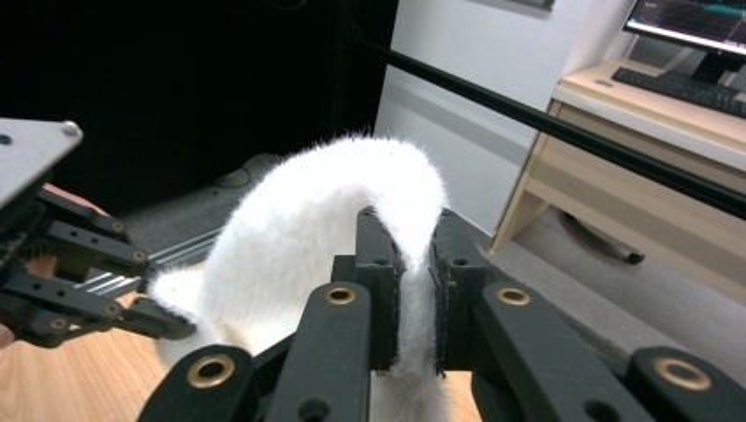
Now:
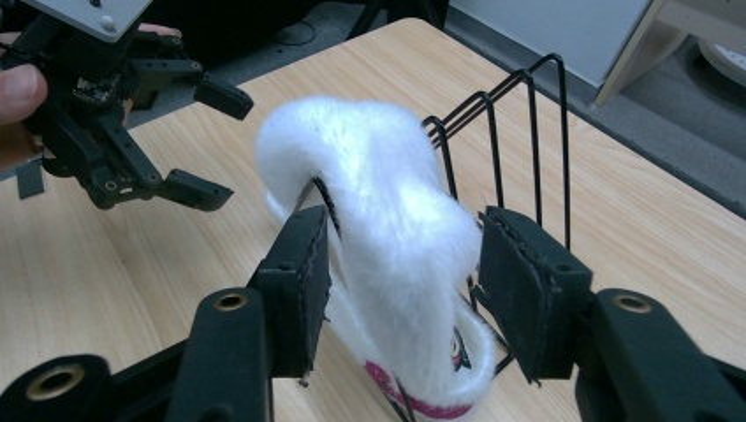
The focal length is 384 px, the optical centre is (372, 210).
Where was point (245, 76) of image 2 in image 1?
[178, 216]
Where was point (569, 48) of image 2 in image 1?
[466, 205]
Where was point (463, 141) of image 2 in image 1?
hidden
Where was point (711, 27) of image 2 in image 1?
[563, 200]
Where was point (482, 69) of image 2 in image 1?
hidden
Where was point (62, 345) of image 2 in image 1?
out of view
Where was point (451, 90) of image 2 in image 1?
hidden
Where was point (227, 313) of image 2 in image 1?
on the gripper
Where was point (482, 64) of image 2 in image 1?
hidden
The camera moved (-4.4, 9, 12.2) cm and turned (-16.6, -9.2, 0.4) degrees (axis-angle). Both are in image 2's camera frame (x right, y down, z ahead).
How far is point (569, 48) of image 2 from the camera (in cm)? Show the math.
Match in image 1: (466, 205)
Lens distortion: small
Without the rotation = (466, 205) rotated by (16.6, 9.2, -0.4) degrees = (541, 85)
Shift in y = 85 − 48 = 37 px
Pixels from centre = 85 − 210 = -125 px
Depth = (focal length × move down − pixels from centre × move ahead) ÷ shift = (384 × 9 − (-125) × 12.2) ÷ 37 = (3456 − (-1525)) ÷ 37 = 4981 ÷ 37 = 134.6 cm
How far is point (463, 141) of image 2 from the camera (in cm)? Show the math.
Match in image 1: hidden, so can't triangulate
Depth ≈ 41.8 cm
